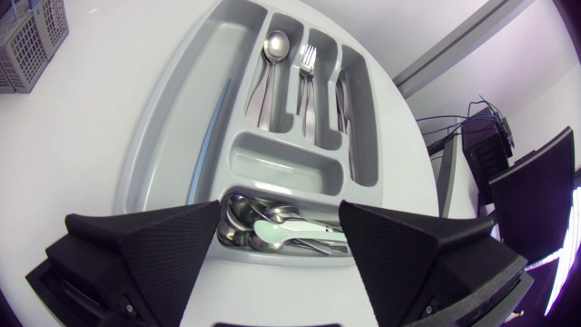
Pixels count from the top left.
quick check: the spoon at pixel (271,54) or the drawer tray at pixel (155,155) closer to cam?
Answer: The drawer tray is closer.
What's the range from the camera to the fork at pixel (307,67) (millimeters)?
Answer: Estimated at 324 mm.
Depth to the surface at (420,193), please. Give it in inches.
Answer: Looks like 14 in.
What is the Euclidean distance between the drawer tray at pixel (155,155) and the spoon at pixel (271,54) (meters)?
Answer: About 0.22 m apart.
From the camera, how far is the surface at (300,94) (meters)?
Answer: Approximately 0.30 m.
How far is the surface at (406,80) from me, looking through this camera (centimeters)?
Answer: 47 cm from the camera.
